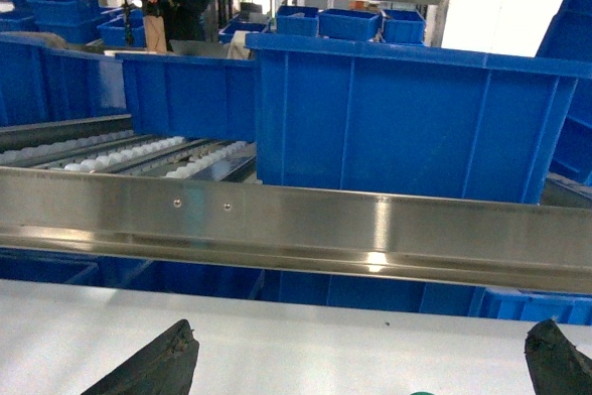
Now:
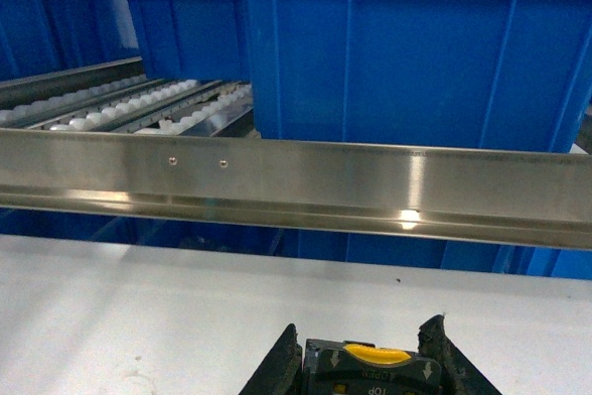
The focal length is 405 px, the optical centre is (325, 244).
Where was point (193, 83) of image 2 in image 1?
[181, 139]
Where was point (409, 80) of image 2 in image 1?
[401, 138]
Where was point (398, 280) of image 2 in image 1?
[387, 324]
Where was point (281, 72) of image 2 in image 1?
[287, 126]
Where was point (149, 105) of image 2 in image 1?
[141, 156]
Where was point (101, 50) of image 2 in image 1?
[89, 107]
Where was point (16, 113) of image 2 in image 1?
[6, 157]
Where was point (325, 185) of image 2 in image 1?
[323, 230]
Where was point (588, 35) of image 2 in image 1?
[547, 110]
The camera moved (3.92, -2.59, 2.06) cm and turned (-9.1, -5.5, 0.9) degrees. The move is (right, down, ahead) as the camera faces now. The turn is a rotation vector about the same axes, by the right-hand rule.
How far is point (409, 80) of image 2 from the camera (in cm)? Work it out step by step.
In image 1: (401, 138)
Lens distortion: small
With the camera's turn undone = (401, 138) rotated by (9.1, 5.5, -0.9) degrees = (446, 60)
Disparity in x = 446 − 409 = 37 px
Pixels from centre = 446 − 325 = 121 px
Depth = (focal length × move right − pixels from centre × move ahead) ÷ disparity = (405 × 3.92 − 121 × 2.06) ÷ 37 = (1587.6 − 249.26) ÷ 37 = 1338.34 ÷ 37 = 36.2 cm
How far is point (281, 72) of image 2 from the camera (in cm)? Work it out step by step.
In image 1: (287, 126)
Lens distortion: small
With the camera's turn undone = (287, 126) rotated by (9.1, 5.5, -0.9) degrees = (322, 53)
Disparity in x = 322 − 281 = 41 px
Pixels from centre = 322 − 325 = -3 px
Depth = (focal length × move right − pixels from centre × move ahead) ÷ disparity = (405 × 3.92 − (-3) × 2.06) ÷ 41 = (1587.6 − (-6.18)) ÷ 41 = 1593.78 ÷ 41 = 38.9 cm
